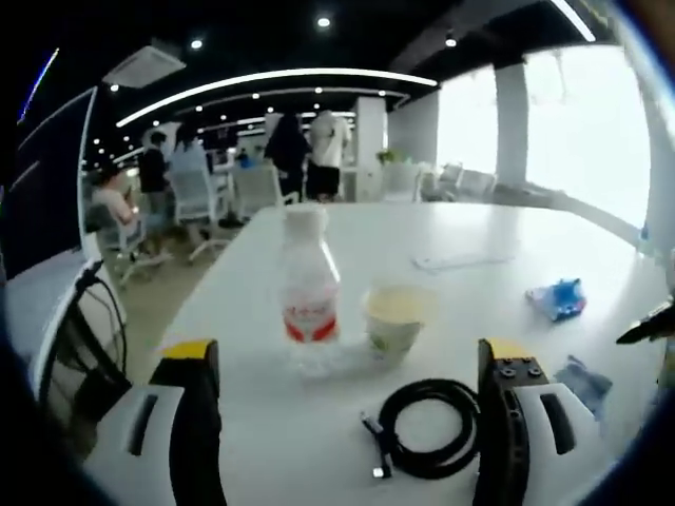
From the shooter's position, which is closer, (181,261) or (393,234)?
(393,234)

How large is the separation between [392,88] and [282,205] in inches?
170.48

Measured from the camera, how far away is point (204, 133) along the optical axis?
243.8cm

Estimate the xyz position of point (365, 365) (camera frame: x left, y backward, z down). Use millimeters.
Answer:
(-21, -226, 132)

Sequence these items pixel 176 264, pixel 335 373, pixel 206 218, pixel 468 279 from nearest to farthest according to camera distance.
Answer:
pixel 335 373 → pixel 468 279 → pixel 206 218 → pixel 176 264

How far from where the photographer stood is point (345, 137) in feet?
7.647

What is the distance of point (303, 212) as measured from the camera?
0.511 feet

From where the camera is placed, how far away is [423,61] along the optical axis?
2742 millimetres

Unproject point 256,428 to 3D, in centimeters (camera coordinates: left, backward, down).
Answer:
(8.3, -14.4, 16.8)

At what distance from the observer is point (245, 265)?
0.448 meters

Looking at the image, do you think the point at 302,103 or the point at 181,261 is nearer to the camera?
the point at 181,261

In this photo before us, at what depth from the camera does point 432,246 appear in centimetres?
53.7

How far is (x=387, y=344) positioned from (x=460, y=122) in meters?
4.182

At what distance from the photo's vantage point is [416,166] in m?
2.070

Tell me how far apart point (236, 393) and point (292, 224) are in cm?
18.8

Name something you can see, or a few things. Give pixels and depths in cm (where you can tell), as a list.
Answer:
- small blue wrapper (558, 298)
- clear water bottle (310, 290)
- white table (452, 226): 69.5 cm
- coiled black cable (426, 427)
- flat white sheet (457, 259): 46.3 cm
- small paper cup (399, 317)

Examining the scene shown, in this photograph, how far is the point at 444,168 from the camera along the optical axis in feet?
9.252

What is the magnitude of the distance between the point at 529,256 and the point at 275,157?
243.6 centimetres
